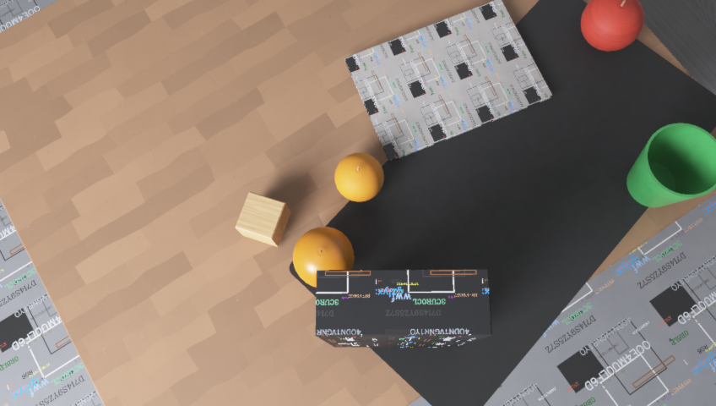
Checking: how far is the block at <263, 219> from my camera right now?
75.1 centimeters
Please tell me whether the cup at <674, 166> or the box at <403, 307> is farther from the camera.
the cup
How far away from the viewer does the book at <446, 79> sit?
82.8 centimeters
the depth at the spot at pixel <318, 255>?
71.4 centimeters
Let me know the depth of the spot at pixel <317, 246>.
71.7 centimeters
